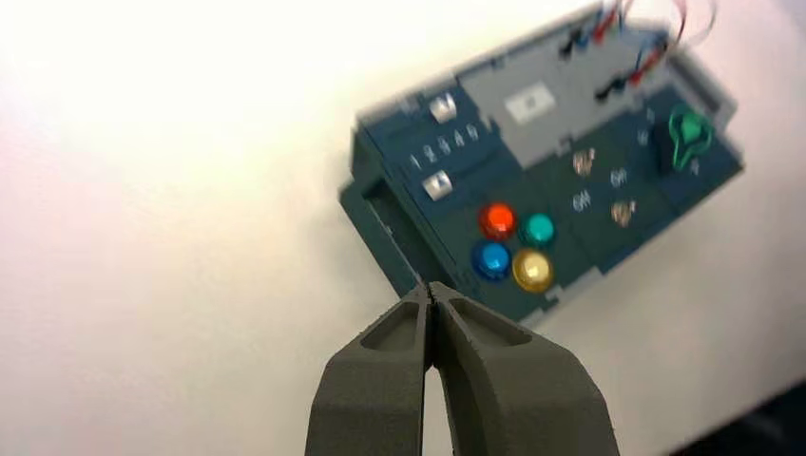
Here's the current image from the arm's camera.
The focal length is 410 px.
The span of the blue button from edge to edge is 2.6 cm.
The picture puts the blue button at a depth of 31.5 cm.
